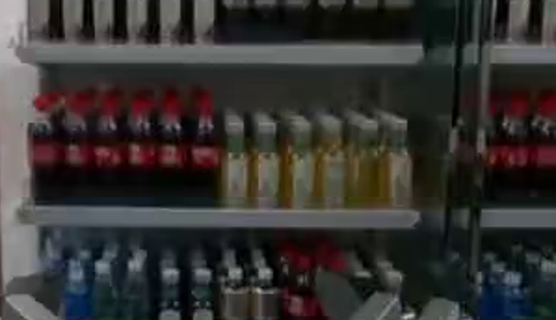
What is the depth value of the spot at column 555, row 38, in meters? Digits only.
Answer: 1.497
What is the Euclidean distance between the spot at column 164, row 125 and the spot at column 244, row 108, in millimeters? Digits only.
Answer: 371
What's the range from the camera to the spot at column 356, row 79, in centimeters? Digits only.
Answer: 174.5
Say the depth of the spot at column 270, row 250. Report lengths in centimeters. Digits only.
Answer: 156.6
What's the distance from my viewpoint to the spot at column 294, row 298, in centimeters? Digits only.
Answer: 142.9
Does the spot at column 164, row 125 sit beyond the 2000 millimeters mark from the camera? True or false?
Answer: False
